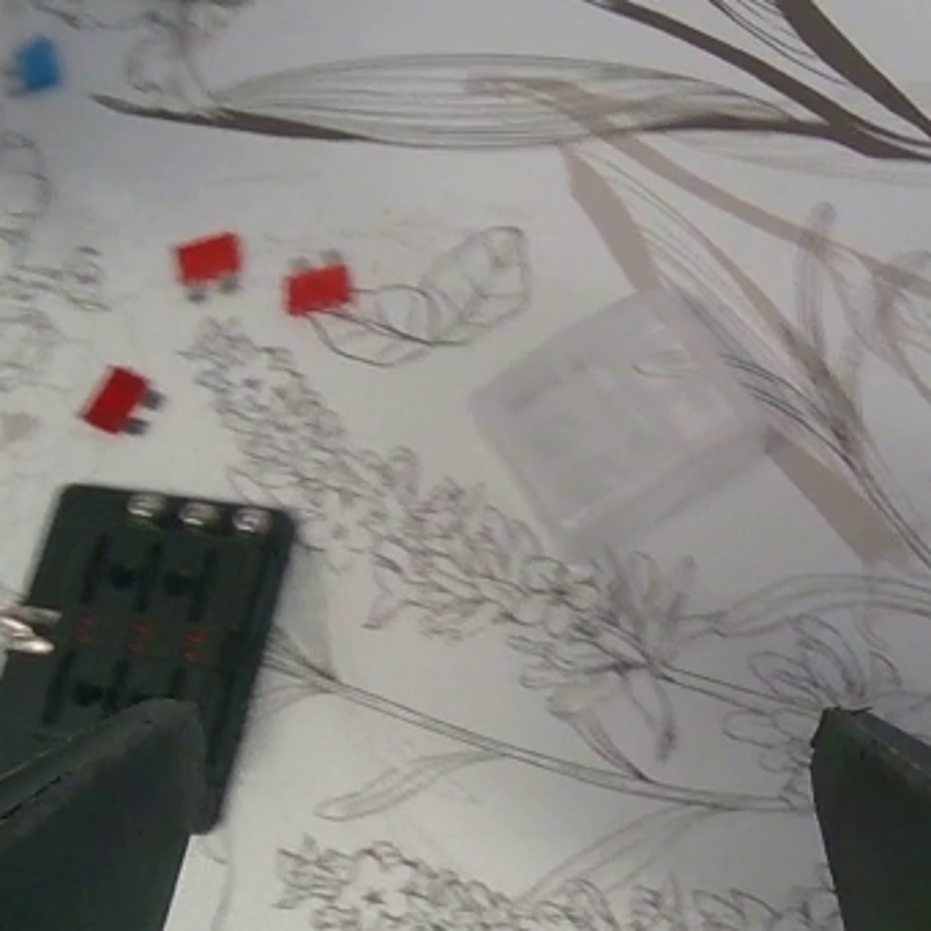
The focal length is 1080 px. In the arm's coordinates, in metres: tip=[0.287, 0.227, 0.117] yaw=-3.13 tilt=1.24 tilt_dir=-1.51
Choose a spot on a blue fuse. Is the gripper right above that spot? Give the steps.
Blue fuse: at (36, 69)
Where the gripper would land: (561, 841)
Gap right in the picture ≈ -0.171 m
Gap up in the picture ≈ 0.256 m
Picture right, in the arm's axes = (cos(yaw), sin(yaw)) = (cos(-3.13), sin(-3.13)) = (-1.000, -0.012)
Picture up, in the arm's axes = (-sin(yaw), cos(yaw)) = (0.012, -1.000)
Move = gap right * picture right + gap up * picture up = -0.171 * (-1.000, -0.012) + 0.256 * (0.012, -1.000) = (0.174, -0.254) m
New position = tip + move = (0.287, 0.227) + (0.174, -0.254) = (0.461, -0.027) m
Distance to move = sqrt(0.174^2 + (-0.254)^2) = 0.308 m
Lined up (within 0.02 m)? 0.308 >= 0.02, so no
